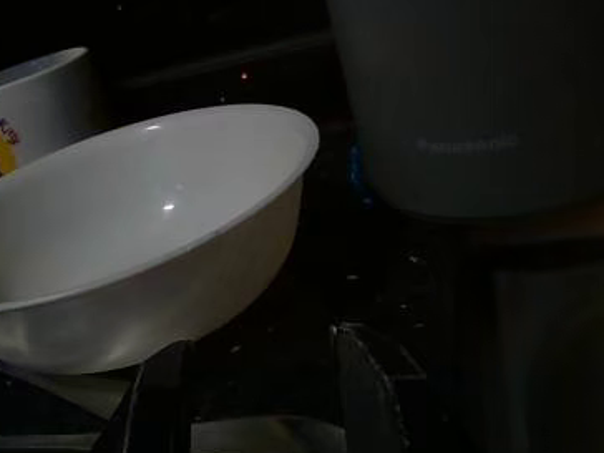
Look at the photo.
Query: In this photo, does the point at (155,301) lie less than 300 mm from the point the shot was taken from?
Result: yep
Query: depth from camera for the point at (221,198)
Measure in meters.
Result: 0.288 m
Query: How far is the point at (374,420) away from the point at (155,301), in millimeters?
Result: 117 mm
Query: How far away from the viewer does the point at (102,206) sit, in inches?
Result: 12.2 in
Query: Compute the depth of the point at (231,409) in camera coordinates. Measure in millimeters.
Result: 185 mm
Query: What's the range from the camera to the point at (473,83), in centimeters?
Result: 23.8 cm
